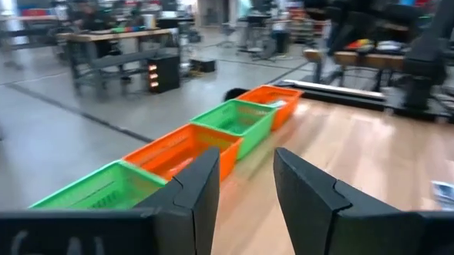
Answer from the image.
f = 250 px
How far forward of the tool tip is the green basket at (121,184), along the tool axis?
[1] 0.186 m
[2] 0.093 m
1
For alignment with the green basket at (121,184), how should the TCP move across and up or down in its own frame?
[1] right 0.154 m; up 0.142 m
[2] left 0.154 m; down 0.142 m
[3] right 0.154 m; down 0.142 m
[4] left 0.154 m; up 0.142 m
2
